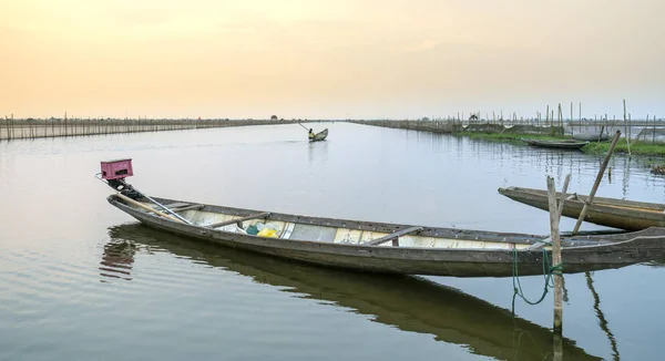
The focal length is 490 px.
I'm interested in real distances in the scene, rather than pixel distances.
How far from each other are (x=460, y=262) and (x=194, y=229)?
5.19m

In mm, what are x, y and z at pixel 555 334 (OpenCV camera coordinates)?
(2467, 1708, 5465)

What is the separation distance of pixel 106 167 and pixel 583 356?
1018cm

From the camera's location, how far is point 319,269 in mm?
7961

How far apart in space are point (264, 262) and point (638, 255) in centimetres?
551

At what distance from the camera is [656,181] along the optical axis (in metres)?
18.4

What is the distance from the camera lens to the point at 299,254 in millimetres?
7945

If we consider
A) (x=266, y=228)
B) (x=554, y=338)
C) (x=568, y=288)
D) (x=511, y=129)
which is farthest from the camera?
(x=511, y=129)

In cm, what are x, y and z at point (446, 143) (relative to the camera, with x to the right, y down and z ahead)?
(1087, -355, 4734)

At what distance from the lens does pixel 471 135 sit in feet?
186

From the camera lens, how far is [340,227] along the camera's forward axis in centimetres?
895

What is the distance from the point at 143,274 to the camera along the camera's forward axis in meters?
8.12

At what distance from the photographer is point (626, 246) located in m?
5.30

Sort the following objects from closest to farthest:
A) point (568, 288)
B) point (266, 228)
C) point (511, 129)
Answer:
point (568, 288)
point (266, 228)
point (511, 129)

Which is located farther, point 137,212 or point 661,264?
point 137,212

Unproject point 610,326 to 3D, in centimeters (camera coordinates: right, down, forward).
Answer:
(337, 177, 601)

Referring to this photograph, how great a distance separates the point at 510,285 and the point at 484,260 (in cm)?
172

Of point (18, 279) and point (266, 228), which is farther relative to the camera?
point (266, 228)

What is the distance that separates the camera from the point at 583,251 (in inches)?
214

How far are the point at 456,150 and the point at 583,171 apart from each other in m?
15.5

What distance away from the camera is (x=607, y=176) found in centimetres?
1984

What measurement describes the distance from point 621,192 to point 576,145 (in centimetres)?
1974

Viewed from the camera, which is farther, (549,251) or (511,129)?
(511,129)
